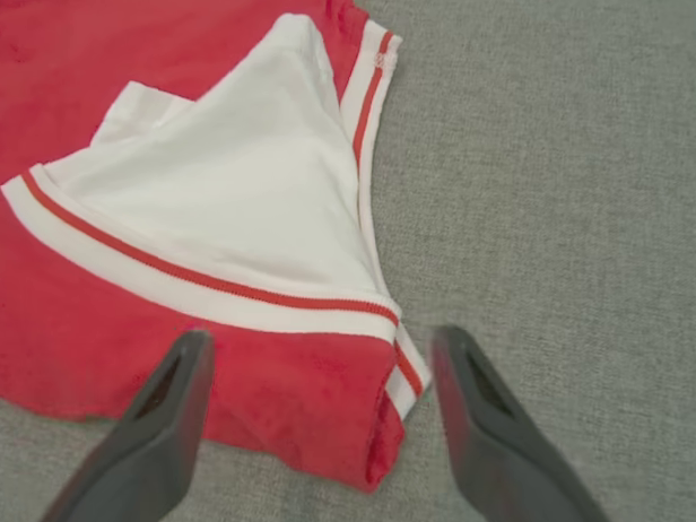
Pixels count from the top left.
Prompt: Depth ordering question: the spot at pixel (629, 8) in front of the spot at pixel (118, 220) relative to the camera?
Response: No.

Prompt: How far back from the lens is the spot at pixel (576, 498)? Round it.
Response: Approximately 3 in.

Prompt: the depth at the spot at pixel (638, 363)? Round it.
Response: Approximately 7 in.

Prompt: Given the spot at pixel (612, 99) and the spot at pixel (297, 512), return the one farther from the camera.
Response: The spot at pixel (612, 99).

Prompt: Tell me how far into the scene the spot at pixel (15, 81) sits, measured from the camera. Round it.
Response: Approximately 10 in.

